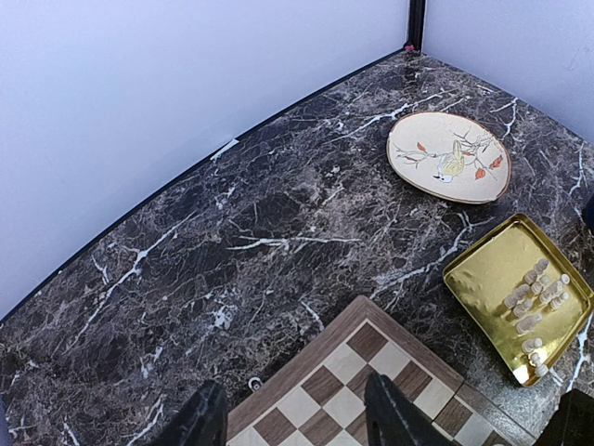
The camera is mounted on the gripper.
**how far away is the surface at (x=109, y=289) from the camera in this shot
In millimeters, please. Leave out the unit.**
398

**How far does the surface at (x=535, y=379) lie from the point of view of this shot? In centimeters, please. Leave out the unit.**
24.4

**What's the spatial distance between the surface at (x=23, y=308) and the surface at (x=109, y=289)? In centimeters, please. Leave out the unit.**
19.8

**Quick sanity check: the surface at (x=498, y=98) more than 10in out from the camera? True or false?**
True

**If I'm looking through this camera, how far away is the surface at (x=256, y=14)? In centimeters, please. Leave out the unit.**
43.4

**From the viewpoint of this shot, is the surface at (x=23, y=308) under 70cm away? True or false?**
True

